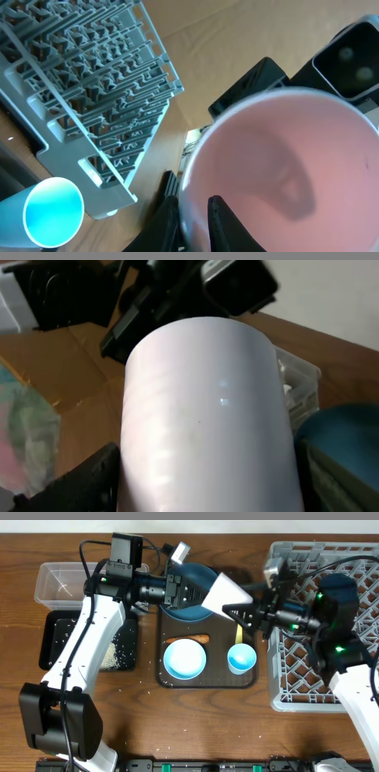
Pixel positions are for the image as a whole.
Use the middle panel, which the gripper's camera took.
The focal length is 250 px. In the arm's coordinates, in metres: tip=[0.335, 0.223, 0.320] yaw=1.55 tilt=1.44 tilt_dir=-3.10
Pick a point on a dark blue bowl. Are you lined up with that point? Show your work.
Dark blue bowl: at (377, 450)
Spot straight below the gripper: (201, 463)
Offset right in the picture ≈ 0.154 m
Offset up in the picture ≈ 0.199 m
Picture right, in the arm's axes = (cos(yaw), sin(yaw)) = (cos(1.55), sin(1.55)) = (0.021, 1.000)
Picture up, in the arm's axes = (-sin(yaw), cos(yaw)) = (-1.000, 0.021)
Move = offset right × picture right + offset up × picture up = 0.154 × (0.021, 1.000) + 0.199 × (-1.000, 0.021) = (-0.196, 0.158) m
Goal = tip + move = (0.335, 0.223) + (-0.196, 0.158) = (0.139, 0.381) m
Length of the move = √((-0.196)² + 0.158²) = 0.252 m
Lined up (within 0.02 m)? 0.252 ≥ 0.02, so no
